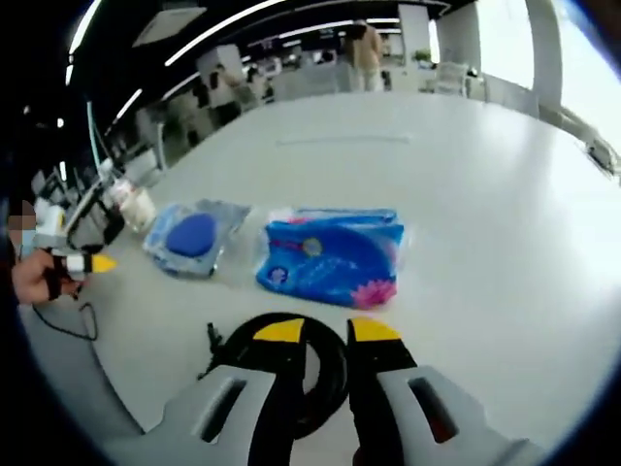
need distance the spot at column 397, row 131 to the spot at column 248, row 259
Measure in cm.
Just about 38 centimeters.

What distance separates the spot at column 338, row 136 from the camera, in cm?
Somewhere near 41 centimeters.

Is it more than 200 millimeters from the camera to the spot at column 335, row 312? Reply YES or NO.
NO.

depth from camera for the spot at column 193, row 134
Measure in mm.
Close to 3352 millimeters.

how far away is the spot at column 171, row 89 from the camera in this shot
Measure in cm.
272 centimeters, roughly.

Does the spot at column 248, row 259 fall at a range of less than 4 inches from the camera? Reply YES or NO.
NO.

